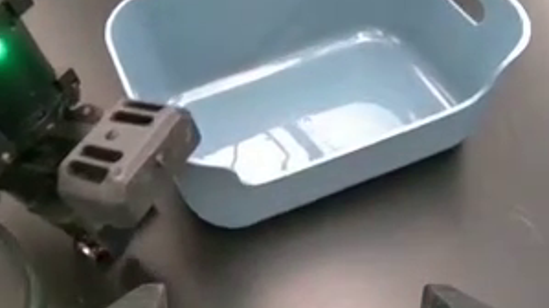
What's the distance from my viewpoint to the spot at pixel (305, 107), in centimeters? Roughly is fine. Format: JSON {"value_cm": 42}
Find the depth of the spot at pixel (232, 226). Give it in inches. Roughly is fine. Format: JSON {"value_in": 14}
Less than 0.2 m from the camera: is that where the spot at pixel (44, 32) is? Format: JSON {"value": false}
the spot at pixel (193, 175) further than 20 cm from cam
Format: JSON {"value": true}
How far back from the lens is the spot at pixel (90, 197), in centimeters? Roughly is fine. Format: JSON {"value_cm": 24}
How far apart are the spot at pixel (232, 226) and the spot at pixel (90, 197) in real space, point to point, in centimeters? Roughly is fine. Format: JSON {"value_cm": 12}
